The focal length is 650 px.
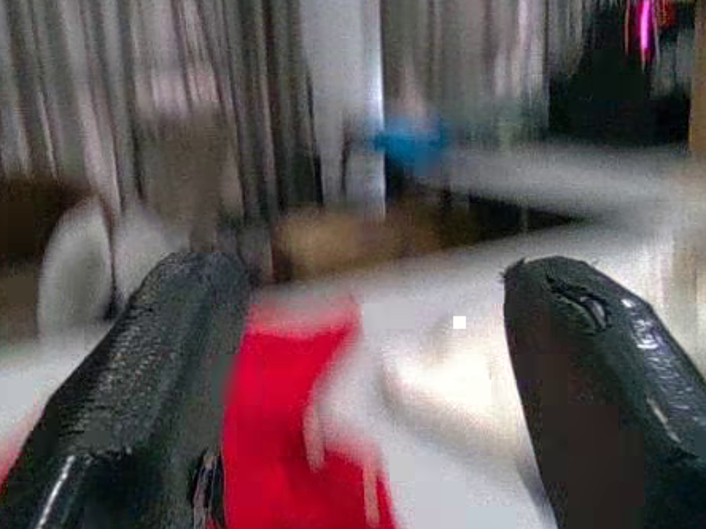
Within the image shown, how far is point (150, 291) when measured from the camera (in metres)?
0.079

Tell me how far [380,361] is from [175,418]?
51.5 cm

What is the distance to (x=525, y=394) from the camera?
0.098 m

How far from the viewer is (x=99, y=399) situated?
0.063 m

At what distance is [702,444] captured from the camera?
0.064m

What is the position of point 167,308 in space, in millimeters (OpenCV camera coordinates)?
(-22, 5, 75)

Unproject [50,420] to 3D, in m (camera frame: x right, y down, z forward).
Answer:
(-0.029, 0.015, 0.062)

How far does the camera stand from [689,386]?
0.228 feet

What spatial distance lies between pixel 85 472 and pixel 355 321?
56.9 cm

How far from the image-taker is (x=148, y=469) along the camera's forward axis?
61 mm

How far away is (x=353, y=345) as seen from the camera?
59.6 centimetres

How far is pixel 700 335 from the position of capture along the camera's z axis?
0.491 metres

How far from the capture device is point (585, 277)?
8.9 cm

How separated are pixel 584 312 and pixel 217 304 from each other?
0.148 ft

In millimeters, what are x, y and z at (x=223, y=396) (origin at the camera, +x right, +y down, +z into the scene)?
(-17, 17, 84)
